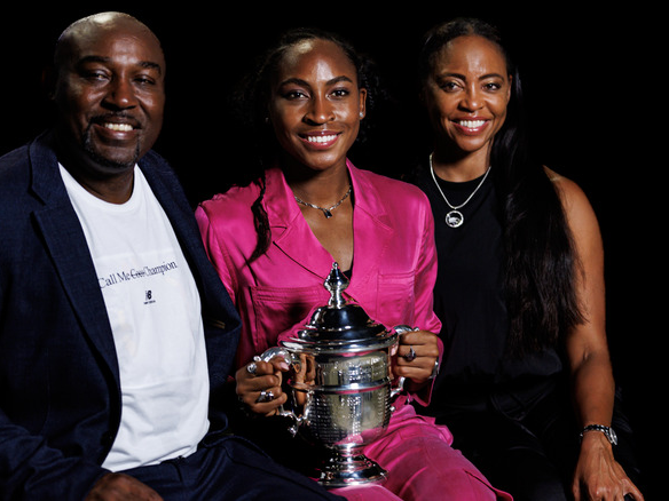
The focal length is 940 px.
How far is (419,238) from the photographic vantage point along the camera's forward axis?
268 centimetres

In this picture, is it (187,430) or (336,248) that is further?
(336,248)

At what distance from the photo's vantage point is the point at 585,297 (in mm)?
2854

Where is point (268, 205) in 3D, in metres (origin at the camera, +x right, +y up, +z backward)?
(-0.18, 0.12, -2.59)

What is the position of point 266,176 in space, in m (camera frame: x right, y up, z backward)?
(-0.19, 0.21, -2.67)

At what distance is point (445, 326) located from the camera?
2.83 metres

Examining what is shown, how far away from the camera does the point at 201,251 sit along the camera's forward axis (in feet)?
7.39

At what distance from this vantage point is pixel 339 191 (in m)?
2.70

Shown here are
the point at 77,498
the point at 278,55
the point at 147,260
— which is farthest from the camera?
the point at 278,55

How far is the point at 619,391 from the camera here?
9.83 feet

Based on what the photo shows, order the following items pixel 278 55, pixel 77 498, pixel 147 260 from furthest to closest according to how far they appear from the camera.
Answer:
pixel 278 55
pixel 147 260
pixel 77 498

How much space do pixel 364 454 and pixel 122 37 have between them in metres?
1.21

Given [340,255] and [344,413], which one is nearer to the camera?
[344,413]

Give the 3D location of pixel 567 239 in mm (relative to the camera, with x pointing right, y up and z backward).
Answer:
(700, 33, -2845)

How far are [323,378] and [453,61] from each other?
1.19 metres

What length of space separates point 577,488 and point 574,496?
0.08ft

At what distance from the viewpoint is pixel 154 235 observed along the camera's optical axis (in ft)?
7.11

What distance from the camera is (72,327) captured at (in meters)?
1.90

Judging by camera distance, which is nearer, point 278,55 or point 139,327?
point 139,327

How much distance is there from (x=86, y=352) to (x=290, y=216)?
2.67ft

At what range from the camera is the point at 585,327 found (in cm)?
285

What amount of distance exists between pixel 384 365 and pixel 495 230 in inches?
31.5

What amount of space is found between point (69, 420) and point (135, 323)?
0.25m
